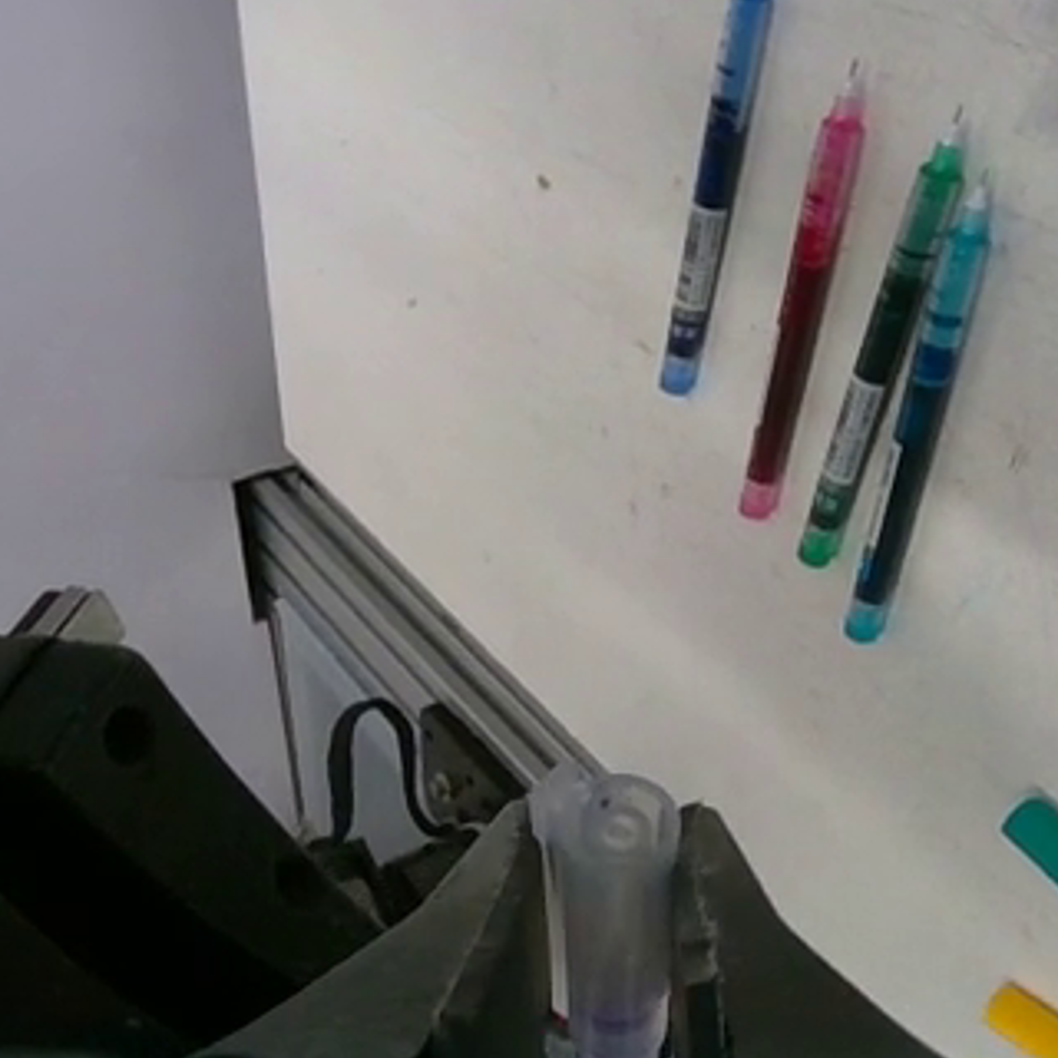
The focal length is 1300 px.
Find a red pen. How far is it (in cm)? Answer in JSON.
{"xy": [838, 153], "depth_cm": 29.7}
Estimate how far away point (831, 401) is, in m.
0.335
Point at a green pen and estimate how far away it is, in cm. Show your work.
Location: (887, 335)
Opposite edges: (813, 567), (961, 115)
Apparent size = sqrt((961 - 813)**2 + (567 - 115)**2) = 476 px
Physical size ~ 11.9 cm
Distance = focal length * physical size / apparent size = 1300 * 11.9 / 476 = 32.5 cm
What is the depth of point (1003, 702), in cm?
31.8
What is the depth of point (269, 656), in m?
0.832
